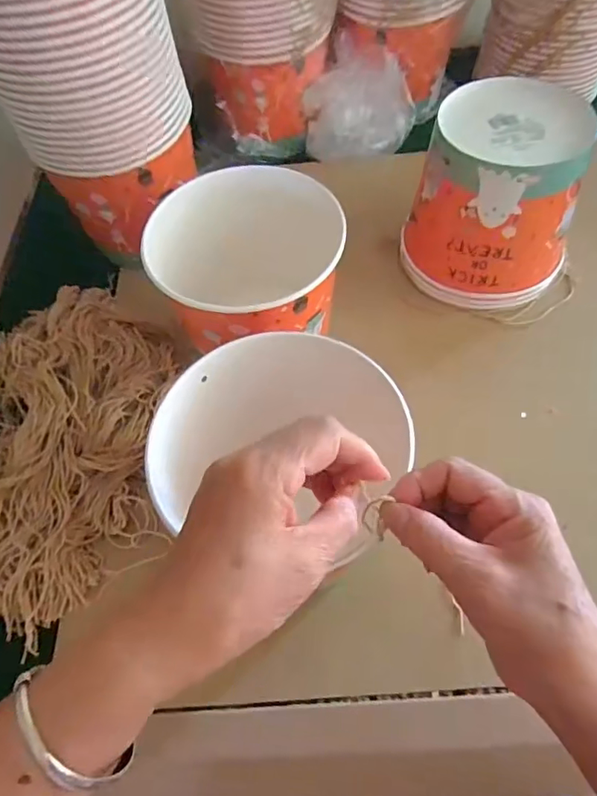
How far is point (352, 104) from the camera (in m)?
0.613
